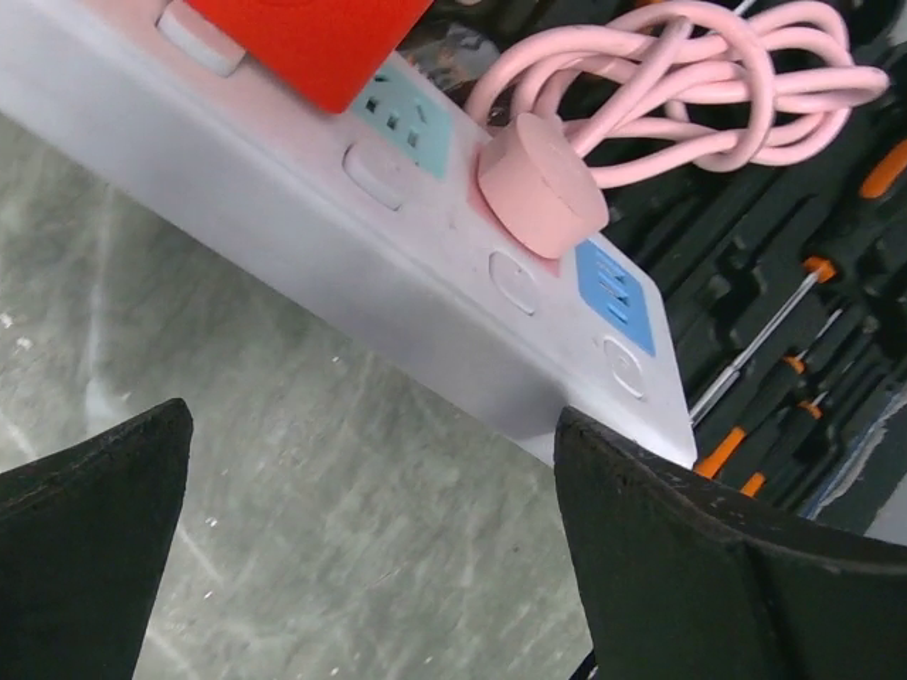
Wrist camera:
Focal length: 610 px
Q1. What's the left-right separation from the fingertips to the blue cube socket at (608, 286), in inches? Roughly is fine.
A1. Right: 3 inches.

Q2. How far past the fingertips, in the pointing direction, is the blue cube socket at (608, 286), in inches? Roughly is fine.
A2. 2 inches.

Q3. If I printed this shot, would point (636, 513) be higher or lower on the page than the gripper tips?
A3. Lower.

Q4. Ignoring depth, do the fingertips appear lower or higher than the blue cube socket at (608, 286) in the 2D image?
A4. Lower.

